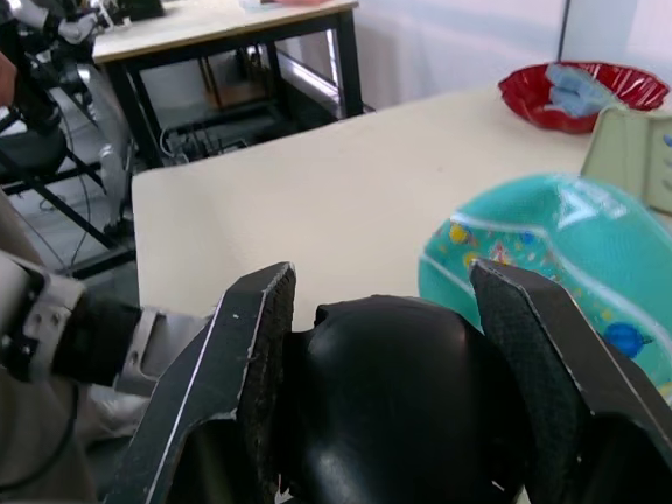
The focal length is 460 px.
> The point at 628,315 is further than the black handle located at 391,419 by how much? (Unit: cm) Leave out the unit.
16.3
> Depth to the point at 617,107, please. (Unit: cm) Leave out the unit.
44.4
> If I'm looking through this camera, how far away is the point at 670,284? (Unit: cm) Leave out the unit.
23.0
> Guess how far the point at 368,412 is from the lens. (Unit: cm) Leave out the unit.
6.8
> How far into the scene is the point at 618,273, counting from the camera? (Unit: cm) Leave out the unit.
23.7
